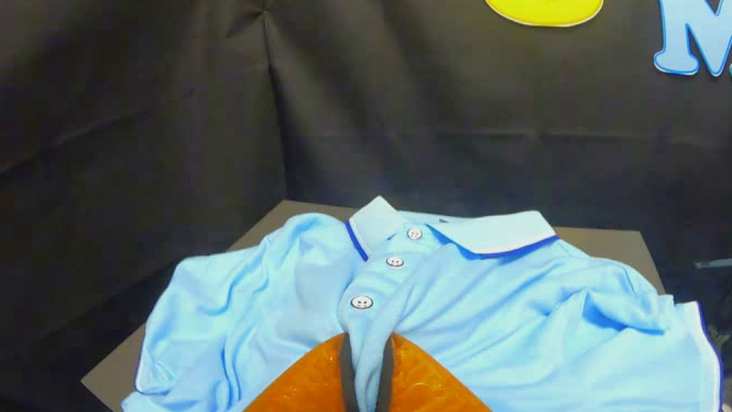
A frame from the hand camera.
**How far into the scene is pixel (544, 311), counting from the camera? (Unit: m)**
0.200 m.

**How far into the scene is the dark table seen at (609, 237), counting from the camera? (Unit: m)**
0.277 m.

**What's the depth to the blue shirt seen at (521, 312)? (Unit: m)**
0.199 m.

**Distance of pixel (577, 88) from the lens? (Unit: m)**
0.633 m.

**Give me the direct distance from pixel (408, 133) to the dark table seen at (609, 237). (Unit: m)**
0.570 m.

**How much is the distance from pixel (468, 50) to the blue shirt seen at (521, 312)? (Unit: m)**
0.666 m.

